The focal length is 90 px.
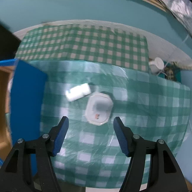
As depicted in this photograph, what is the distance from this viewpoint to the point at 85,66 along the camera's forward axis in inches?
8.27

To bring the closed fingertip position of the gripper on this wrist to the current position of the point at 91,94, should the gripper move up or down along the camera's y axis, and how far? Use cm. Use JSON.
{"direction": "up", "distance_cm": 3.9}

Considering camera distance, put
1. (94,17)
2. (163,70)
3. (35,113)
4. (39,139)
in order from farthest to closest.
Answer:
(163,70), (94,17), (35,113), (39,139)

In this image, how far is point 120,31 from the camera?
1.795 feet

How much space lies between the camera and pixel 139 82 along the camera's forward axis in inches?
8.20

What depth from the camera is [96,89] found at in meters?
0.209

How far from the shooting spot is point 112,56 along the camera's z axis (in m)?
0.561

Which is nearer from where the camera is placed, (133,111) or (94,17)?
(133,111)

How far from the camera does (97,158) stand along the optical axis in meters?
0.200

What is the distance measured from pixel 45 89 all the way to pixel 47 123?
0.089 meters

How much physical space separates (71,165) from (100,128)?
0.143 meters

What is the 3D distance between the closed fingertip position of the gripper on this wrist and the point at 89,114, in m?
0.058

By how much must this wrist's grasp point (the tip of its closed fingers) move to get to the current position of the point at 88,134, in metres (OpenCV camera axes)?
(-0.011, 0.056, 0.074)

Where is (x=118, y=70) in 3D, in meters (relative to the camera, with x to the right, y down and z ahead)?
(0.056, -0.061, 0.210)

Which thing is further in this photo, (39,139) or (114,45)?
(114,45)

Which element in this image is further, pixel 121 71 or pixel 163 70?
pixel 163 70

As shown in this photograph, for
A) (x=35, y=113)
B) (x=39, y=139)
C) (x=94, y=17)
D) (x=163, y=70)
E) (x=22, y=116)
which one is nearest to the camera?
(x=39, y=139)

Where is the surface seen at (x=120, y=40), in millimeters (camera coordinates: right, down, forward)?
(185, -400, 557)

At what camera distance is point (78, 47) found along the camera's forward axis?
54.9cm

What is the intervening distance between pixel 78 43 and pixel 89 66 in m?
0.462

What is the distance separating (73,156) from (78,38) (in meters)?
0.673

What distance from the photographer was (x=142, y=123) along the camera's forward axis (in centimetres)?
20.4

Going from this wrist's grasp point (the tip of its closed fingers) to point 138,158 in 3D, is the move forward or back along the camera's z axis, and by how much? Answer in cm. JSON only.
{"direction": "back", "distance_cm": 7.8}

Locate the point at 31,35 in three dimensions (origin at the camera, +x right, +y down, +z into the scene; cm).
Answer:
(-61.0, -59.1, 56.3)

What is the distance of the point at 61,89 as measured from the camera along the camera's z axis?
20.9cm

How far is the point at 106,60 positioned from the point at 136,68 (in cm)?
20.4

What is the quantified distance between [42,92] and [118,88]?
18.8 centimetres
